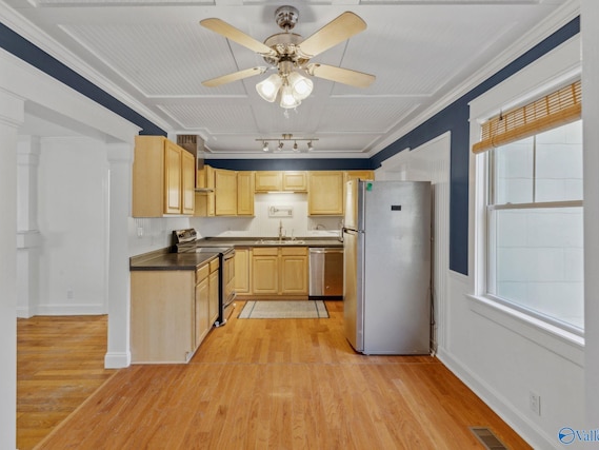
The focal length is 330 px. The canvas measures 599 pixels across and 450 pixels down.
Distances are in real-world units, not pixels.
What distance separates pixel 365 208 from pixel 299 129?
5.11 ft

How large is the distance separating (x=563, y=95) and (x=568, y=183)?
488mm

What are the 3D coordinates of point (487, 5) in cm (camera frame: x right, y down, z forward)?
(98, -114, 176)

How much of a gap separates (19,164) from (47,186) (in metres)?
0.39

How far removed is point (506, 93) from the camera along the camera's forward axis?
2253 mm

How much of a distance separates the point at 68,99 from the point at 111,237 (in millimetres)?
1236

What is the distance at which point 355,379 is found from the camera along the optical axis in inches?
110

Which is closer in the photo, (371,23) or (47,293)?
(371,23)

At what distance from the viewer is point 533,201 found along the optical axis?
2.18m

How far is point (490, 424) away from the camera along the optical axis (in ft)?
7.32

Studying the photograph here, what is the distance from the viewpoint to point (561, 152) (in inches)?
79.5

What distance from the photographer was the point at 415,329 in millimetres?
3346

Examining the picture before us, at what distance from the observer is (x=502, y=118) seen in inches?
90.1

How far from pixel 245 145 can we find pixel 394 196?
9.27 ft

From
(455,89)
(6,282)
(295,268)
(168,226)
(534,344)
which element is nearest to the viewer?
(6,282)

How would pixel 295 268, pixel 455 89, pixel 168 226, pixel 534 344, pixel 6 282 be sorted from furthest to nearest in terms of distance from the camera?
1. pixel 295 268
2. pixel 168 226
3. pixel 455 89
4. pixel 534 344
5. pixel 6 282

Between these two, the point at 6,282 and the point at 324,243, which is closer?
the point at 6,282

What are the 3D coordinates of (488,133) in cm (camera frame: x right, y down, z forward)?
(135, -66, 242)

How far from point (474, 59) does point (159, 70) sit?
7.60 feet

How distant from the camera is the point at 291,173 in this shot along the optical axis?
5.76 meters

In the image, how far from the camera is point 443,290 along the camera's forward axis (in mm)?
3209

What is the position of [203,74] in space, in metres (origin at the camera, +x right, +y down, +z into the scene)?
(-0.77, -1.20, 2.59)
